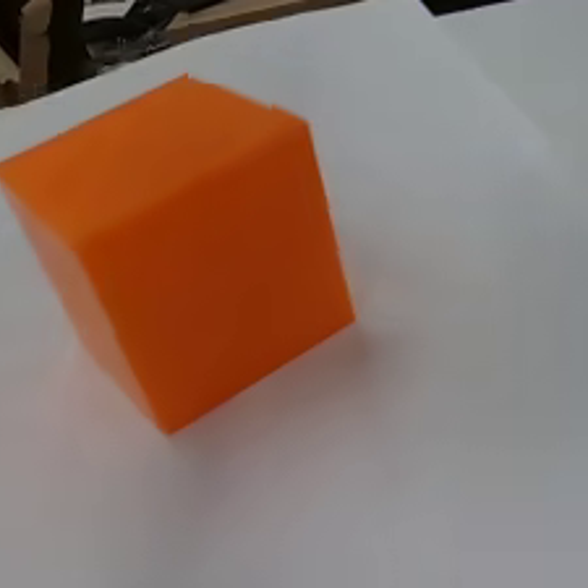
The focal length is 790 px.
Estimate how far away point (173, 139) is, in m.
0.153
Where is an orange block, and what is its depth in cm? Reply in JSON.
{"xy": [176, 218], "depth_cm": 13.8}
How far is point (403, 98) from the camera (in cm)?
48.7
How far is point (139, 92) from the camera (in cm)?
61.7
